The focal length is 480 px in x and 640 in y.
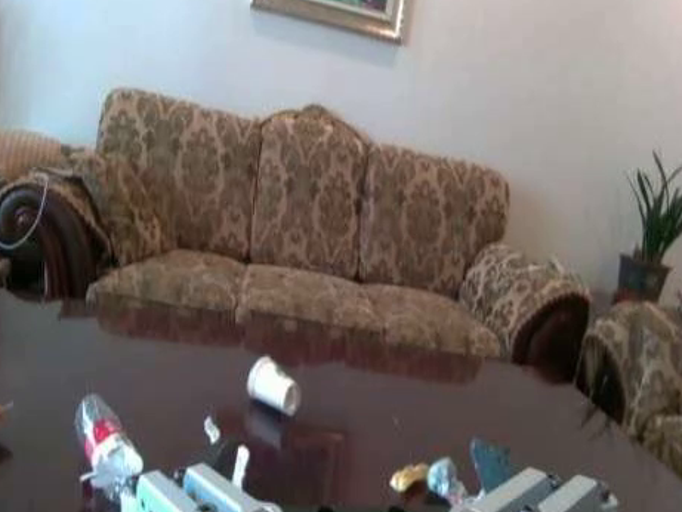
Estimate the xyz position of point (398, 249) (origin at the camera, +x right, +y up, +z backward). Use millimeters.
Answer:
(290, 25, -2447)

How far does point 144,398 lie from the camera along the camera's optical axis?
3.142ft

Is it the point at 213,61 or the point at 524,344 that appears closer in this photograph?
the point at 524,344

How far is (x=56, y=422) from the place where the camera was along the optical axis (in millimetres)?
828

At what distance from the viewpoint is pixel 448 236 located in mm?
2485

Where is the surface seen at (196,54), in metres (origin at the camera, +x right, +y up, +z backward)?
(-0.766, 0.799, -2.558)

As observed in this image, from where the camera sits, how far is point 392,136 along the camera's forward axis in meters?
2.748

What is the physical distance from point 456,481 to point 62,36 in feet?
8.427

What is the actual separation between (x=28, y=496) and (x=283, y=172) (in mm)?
1831

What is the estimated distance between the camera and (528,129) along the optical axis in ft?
9.322

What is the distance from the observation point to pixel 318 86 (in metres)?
2.662

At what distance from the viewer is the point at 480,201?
251.5cm

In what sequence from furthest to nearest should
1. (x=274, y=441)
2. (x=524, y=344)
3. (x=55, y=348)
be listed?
1. (x=524, y=344)
2. (x=55, y=348)
3. (x=274, y=441)

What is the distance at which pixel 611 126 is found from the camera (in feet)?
9.517

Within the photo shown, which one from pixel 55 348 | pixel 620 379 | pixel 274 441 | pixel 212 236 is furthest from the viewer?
pixel 212 236

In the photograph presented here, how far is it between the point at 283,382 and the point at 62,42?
7.274ft

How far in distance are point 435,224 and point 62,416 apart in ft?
6.339

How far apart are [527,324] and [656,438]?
52.5 cm

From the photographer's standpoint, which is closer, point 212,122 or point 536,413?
point 536,413

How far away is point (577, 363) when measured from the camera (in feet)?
6.678

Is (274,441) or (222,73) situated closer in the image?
(274,441)

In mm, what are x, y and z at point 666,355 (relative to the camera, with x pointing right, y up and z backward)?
(1133, -262, -1687)

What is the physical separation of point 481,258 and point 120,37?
6.714 feet
